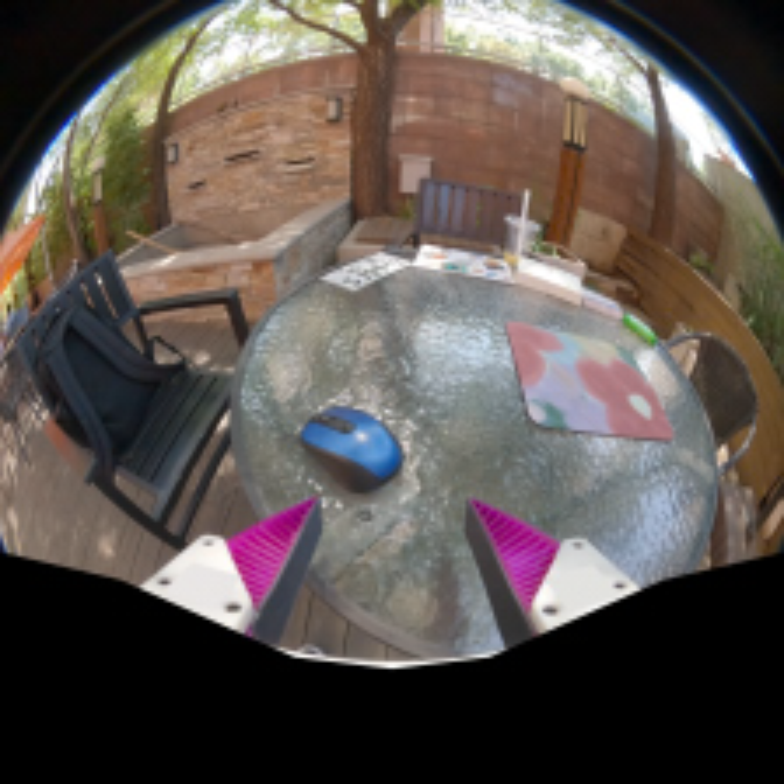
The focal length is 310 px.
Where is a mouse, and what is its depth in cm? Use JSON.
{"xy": [351, 446], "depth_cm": 23.7}
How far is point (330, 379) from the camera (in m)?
0.335
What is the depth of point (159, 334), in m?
1.728
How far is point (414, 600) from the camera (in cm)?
17.9
